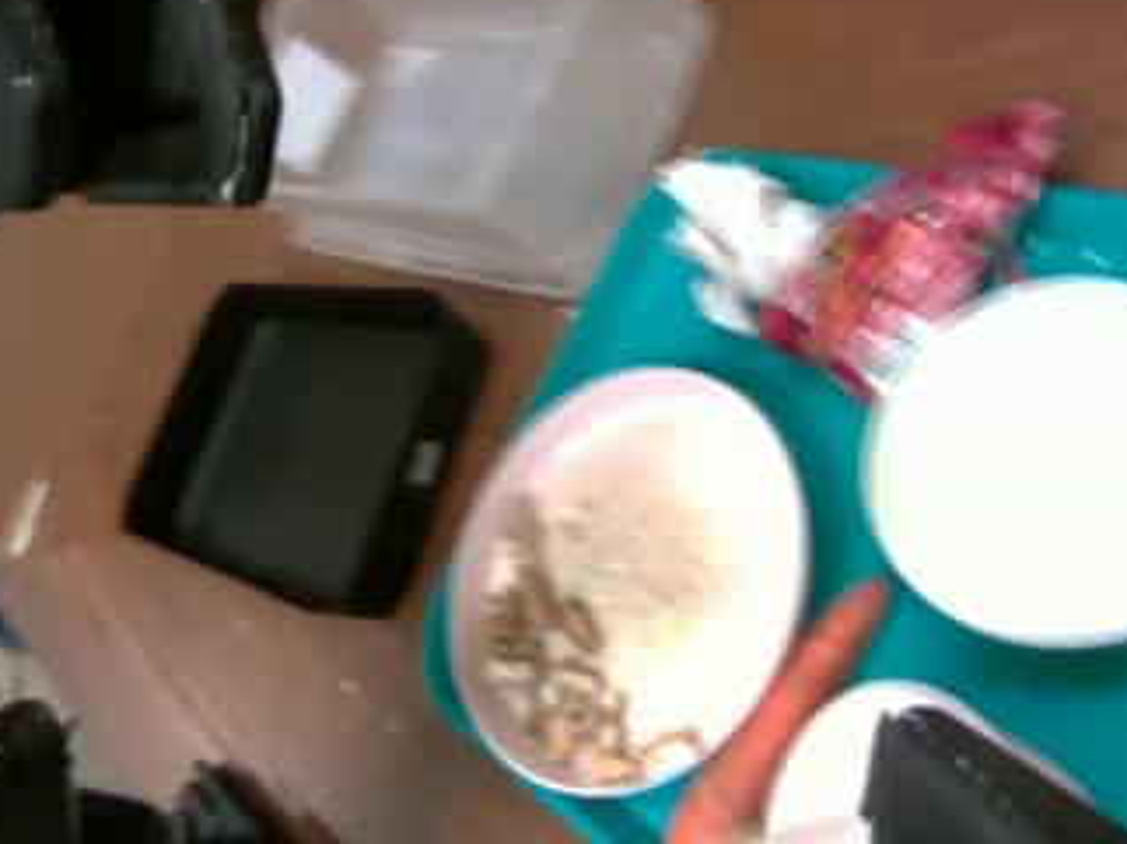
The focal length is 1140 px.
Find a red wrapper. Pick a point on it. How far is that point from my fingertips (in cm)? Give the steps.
Where the fingertips would meet: at (467, 766), depth ≈ 9.5 cm
Red wrapper: at (918, 236), depth ≈ 45.2 cm
Ahead = object depth − fingertip depth = 45.2 − 9.5 = 35.7 cm
Right of the fingertips ≈ 17.9 cm
Down from the fingertips ≈ -8.0 cm
Distance = √(ahead² + right² + down²) = √(35.7² + 17.9² + (-8.0)²) = 40.7 cm
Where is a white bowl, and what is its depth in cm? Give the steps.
Pixel: (656, 407)
Opposite edges: (529, 778), (725, 387)
Apparent span = √((725 − 529)² + (778 − 387)²) = 437 px
Actual span ≈ 18.5 cm
Depth = focal length × actual span ÷ apparent span = 1140 × 18.5 ÷ 437 = 48.3 cm
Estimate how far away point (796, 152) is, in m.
0.549
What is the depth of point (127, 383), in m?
0.950
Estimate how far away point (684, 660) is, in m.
0.460
